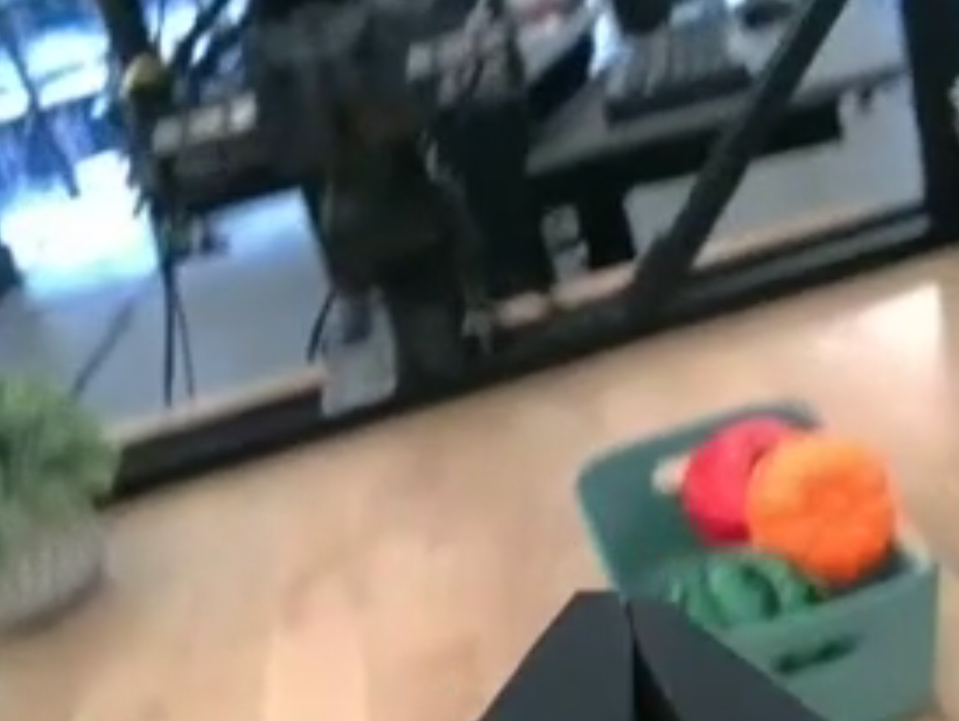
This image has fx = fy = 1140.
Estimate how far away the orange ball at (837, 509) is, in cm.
38.5
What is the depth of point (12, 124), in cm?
463.4
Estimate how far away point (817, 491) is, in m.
0.385
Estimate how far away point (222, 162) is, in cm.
52.5
